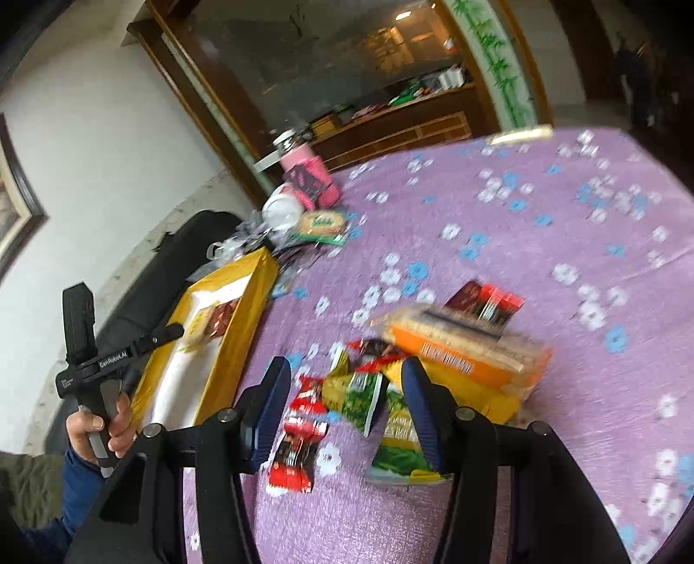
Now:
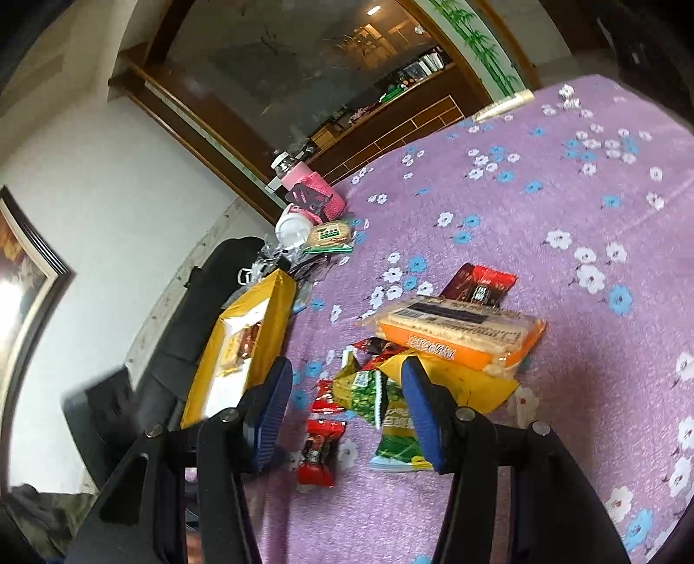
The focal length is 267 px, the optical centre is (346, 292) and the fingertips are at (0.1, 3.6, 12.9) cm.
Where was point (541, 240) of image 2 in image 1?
[547, 272]
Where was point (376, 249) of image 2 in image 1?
[373, 248]
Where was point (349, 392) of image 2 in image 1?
[343, 395]
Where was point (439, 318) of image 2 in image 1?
[456, 330]
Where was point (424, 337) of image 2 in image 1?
[439, 348]
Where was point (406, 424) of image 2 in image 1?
[408, 435]
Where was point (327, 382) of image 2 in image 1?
[310, 378]
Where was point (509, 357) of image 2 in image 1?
[527, 379]
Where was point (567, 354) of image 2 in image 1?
[567, 382]
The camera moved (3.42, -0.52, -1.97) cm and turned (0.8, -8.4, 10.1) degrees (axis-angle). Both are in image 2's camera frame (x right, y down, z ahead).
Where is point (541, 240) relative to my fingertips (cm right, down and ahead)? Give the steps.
In image 1: (547, 272)
Lens distortion: too large to triangulate
Estimated depth ≈ 18.4 cm
Right of the camera ≈ 17.1 cm
Down from the camera ≈ -4.5 cm
From the fingertips = (right, down, depth) − fingertips = (17.1, -4.5, 18.4) − (0.1, 3.6, 12.9) = (17.0, -8.1, 5.5) cm
Between the fingers? no
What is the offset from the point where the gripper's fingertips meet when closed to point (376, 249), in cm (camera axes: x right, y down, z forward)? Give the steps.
In image 1: (373, 248)
Lens distortion: small
Without the rotation = (373, 248) rotated by (-0.8, 8.4, -10.1) degrees = (405, 243)
Parallax in x = 405 − 376 = 29 px
Pixels from centre = 405 − 346 = 59 px
Depth = (focal length × move right − pixels from centre × move ahead) ÷ parallax = (267 × 3.42 − 59 × (-1.97)) ÷ 29 = (913.14 − (-116.23)) ÷ 29 = 1029.37 ÷ 29 = 35.5 cm
Right of the camera = (x − centre x) × depth ÷ focal length = (376 − 346) × 35.5 ÷ 267 = 4.0 cm
Down from the camera = (y − centre y) × depth ÷ focal length = (249 − 292) × 35.5 ÷ 267 = -5.7 cm
From the fingertips = (right, down, depth) − fingertips = (4.0, -5.7, 35.5) − (0.1, 3.6, 12.9) = (3.9, -9.3, 22.6) cm
Between the fingers? no
